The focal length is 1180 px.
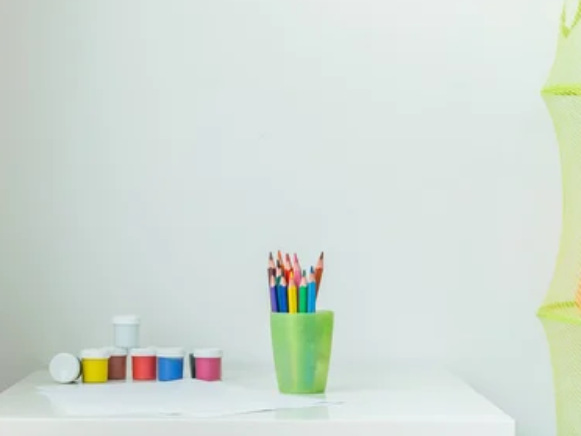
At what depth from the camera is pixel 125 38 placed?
171 cm

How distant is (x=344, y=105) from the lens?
1.72m

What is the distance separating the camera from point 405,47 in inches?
68.2

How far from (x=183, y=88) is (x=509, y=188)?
497mm

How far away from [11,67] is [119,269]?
1.09 ft

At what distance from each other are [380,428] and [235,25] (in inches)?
28.4

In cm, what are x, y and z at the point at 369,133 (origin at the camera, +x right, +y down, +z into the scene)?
(11, -12, 173)

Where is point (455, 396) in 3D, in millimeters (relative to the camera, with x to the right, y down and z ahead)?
(196, 212, 1415)

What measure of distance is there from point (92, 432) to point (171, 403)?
13cm

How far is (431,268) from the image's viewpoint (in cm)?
173

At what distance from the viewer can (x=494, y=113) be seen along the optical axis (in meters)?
1.73

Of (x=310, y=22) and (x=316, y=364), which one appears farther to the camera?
(x=310, y=22)

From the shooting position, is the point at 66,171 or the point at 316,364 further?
the point at 66,171

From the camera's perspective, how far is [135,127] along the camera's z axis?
171 cm

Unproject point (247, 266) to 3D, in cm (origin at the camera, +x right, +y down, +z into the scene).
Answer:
(-6, 7, 171)

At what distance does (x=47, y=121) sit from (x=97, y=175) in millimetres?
108

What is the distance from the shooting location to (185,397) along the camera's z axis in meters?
1.37

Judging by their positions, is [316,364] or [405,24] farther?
[405,24]

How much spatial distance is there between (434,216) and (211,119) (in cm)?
35

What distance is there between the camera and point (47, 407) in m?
1.30

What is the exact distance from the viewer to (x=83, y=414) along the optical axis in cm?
124
